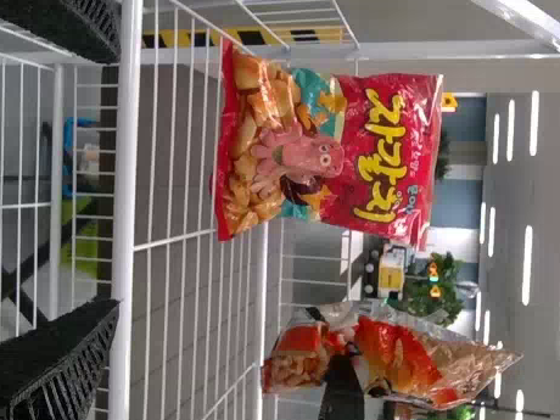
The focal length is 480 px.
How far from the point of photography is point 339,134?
416mm

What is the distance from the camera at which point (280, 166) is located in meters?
0.403

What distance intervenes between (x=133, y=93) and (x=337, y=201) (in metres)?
0.216

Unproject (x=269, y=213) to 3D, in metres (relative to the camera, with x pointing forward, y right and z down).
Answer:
(0.434, -0.009, 0.003)

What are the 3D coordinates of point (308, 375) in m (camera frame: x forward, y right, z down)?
(0.416, 0.025, 0.141)

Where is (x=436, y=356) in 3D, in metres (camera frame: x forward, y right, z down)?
(0.366, 0.120, 0.112)

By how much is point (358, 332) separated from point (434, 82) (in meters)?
0.256

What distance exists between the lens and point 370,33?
1.465 m

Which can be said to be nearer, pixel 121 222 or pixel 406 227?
pixel 121 222

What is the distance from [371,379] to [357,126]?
21.3cm

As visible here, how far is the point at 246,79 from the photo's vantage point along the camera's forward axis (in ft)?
1.322

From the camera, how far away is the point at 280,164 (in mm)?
403

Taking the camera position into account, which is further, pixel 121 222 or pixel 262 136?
pixel 262 136

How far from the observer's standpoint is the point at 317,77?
0.427 meters

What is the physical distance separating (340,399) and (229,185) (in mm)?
196

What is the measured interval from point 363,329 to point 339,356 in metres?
0.033

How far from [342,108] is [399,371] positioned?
0.737ft

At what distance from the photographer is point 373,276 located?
313.21 inches

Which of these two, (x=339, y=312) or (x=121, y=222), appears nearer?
(x=121, y=222)

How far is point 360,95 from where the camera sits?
0.426 metres

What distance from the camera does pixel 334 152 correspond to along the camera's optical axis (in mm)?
410
